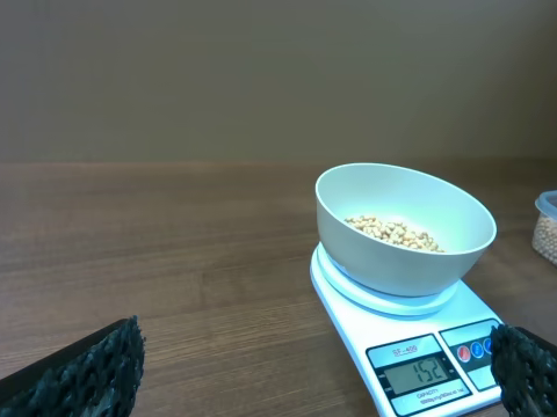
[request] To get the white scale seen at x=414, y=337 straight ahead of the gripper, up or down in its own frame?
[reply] Down.
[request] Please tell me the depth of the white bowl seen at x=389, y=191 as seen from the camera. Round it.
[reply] 17 in.
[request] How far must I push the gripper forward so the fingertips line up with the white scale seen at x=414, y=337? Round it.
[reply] 6 in.
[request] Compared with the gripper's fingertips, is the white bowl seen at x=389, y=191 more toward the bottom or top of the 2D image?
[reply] Top.
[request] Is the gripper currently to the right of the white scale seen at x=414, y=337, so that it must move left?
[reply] No.
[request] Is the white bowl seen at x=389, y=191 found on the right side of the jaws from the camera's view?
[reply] Yes.
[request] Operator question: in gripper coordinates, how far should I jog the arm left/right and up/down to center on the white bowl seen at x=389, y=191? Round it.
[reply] 3 in right, 4 in down.
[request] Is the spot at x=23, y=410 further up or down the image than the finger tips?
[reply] Down.
